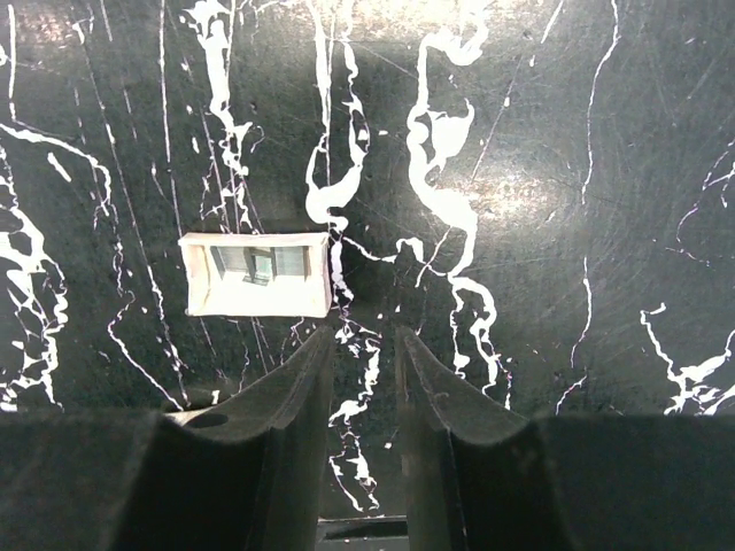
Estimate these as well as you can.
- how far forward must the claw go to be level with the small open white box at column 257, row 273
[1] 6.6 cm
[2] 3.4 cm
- [2] 3.4 cm
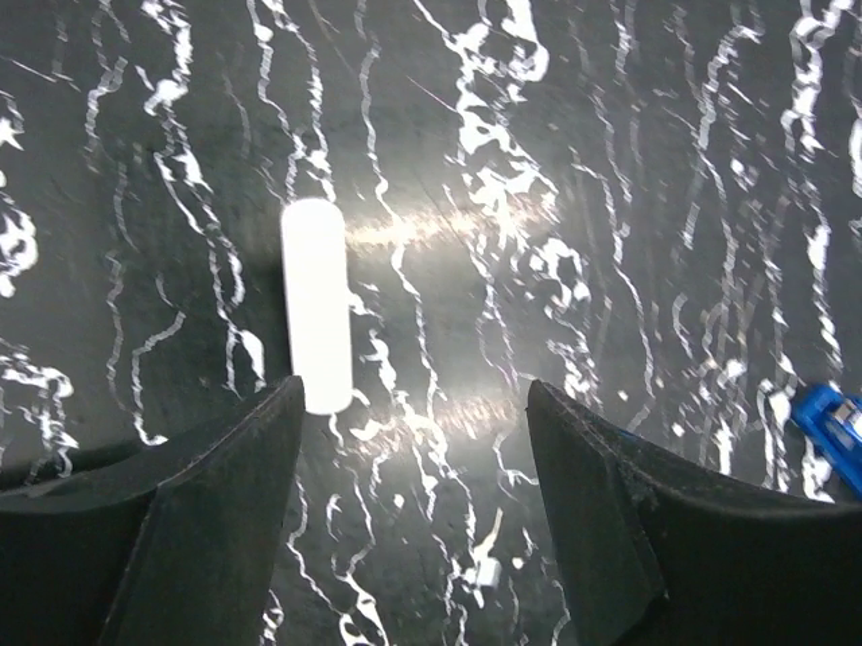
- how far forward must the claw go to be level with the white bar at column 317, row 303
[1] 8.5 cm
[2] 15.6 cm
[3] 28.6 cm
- [1] 8.5 cm
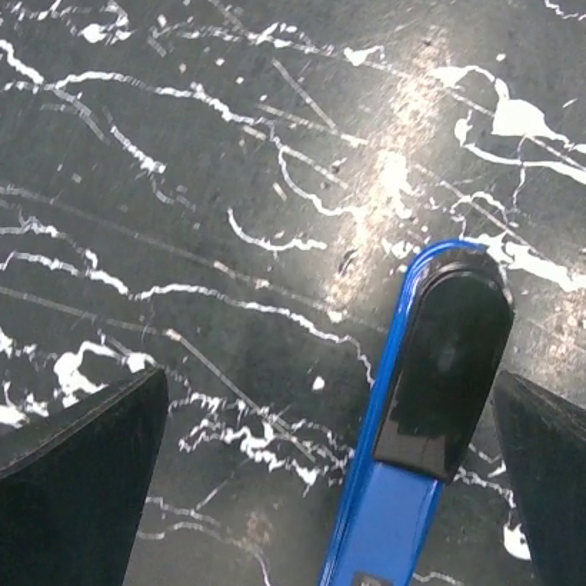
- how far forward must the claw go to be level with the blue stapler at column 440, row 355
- 0.7 cm.
